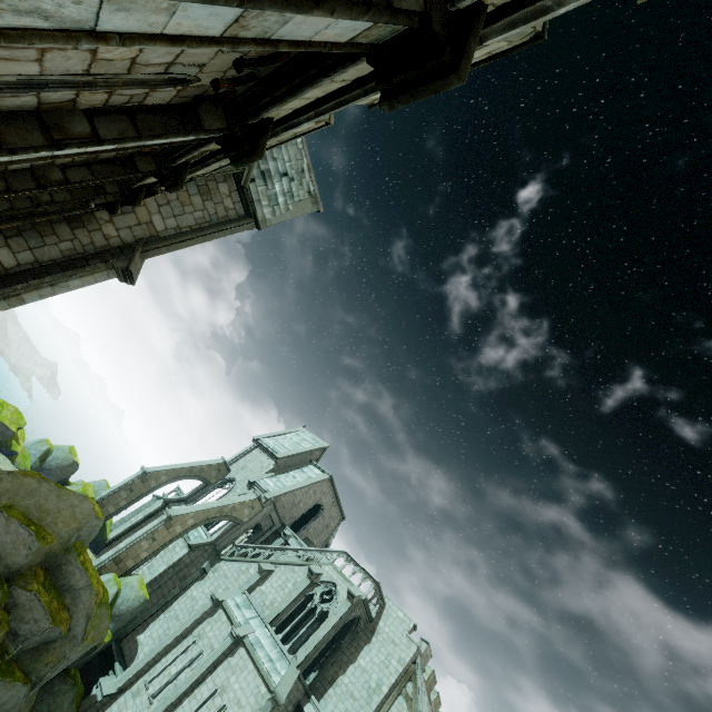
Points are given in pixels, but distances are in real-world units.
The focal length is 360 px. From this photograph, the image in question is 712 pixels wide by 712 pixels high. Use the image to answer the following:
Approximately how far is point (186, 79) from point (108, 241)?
11.8 m

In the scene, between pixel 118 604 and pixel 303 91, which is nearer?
pixel 303 91

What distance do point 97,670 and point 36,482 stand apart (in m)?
13.7

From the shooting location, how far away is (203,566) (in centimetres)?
2650

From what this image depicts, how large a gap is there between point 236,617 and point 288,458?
567 inches

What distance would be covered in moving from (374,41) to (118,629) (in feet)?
103

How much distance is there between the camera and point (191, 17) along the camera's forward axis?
1677 millimetres

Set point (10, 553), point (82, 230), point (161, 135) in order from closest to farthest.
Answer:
point (161, 135)
point (82, 230)
point (10, 553)

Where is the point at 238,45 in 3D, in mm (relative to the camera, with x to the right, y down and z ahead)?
(-665, -1761, 2016)

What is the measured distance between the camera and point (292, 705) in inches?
800

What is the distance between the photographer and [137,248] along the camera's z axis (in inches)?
509

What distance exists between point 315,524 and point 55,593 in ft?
73.7

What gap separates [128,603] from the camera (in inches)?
869

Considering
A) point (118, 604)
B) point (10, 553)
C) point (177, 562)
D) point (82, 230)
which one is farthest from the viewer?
point (177, 562)

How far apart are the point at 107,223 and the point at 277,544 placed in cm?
2755

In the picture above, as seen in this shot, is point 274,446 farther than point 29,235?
Yes

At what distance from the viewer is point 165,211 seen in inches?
533

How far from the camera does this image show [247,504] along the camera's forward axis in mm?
29203

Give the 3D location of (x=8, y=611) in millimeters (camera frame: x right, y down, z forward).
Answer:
(-13763, 10108, 14094)

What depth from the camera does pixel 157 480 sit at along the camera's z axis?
3078 centimetres

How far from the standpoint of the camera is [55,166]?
571cm

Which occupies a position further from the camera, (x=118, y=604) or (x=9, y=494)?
(x=118, y=604)

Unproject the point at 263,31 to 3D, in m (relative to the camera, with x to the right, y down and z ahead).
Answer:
(-0.52, -1.81, 1.99)
